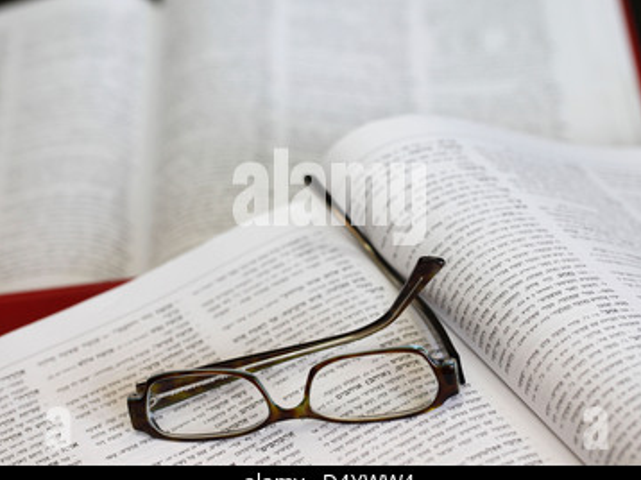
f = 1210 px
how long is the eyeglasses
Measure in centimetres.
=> 13 centimetres
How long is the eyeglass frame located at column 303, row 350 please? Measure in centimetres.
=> 13 centimetres
